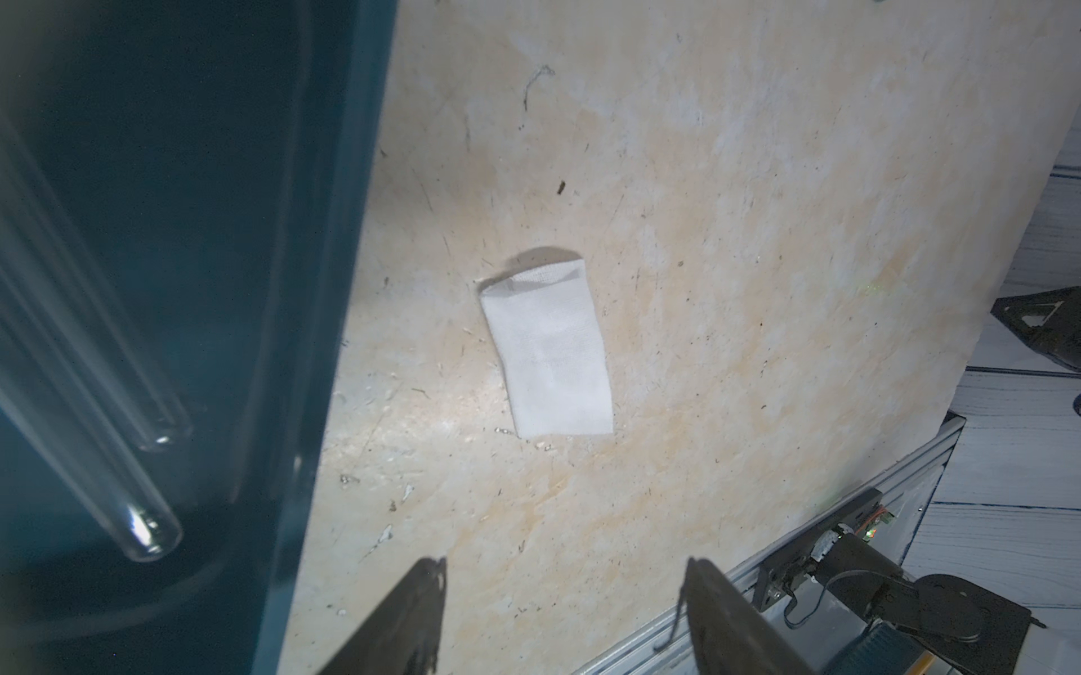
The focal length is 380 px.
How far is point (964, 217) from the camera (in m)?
0.322
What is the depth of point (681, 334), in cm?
21.4
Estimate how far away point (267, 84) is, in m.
0.101
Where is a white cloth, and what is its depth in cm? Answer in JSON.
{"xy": [538, 305], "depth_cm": 15.7}
